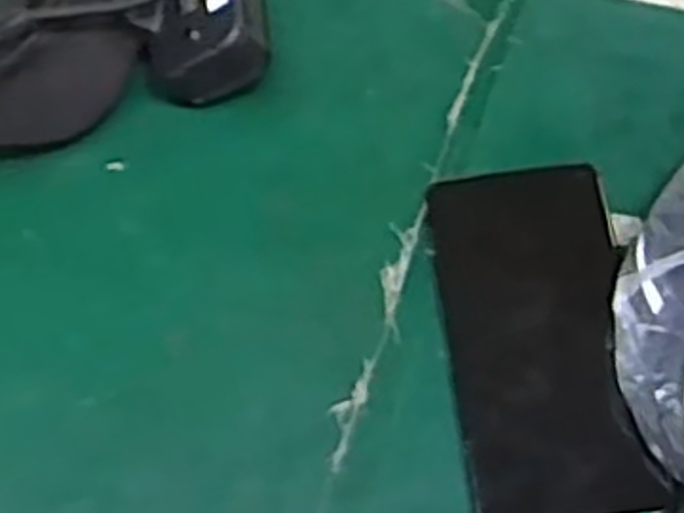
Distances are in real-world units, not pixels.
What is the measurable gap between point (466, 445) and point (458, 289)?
0.203 ft

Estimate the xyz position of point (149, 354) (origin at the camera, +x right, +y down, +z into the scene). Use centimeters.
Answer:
(-7.5, 3.9, 46.3)

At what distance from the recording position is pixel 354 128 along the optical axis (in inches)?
20.10

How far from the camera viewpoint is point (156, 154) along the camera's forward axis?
509 millimetres

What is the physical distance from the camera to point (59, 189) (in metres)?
0.507

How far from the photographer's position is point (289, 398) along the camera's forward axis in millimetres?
444

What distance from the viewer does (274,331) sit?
461 mm

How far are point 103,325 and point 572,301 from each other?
0.610 ft

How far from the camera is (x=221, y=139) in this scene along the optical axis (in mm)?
513

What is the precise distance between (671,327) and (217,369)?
6.87 inches

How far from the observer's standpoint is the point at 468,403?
426 millimetres

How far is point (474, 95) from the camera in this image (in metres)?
0.512

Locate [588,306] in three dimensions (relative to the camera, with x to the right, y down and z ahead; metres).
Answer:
(0.093, 0.019, 0.428)

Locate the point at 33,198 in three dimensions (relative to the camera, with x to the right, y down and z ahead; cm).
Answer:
(-12.8, -2.4, 50.6)

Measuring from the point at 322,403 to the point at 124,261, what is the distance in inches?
4.23

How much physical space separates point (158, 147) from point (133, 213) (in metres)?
0.034

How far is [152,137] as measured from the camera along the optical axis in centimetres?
51.4

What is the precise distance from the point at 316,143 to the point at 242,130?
3.3cm
